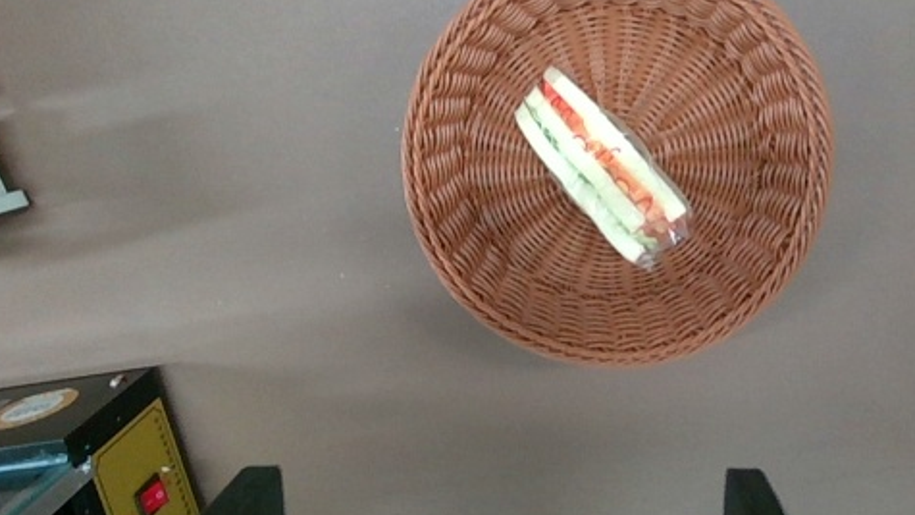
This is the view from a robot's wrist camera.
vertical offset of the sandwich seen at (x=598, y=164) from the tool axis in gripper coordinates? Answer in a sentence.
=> The up/down offset of the sandwich seen at (x=598, y=164) from the tool axis, in the gripper frame, is 4.7 cm up.
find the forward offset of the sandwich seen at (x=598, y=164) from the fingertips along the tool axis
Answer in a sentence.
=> Along the tool axis, the sandwich seen at (x=598, y=164) sits beyond the tool tip by 32.3 cm.
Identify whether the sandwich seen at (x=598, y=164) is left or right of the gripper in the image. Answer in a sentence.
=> To grasp the sandwich seen at (x=598, y=164), the jaws have to slide right.
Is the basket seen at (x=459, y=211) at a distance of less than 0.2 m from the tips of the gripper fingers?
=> no
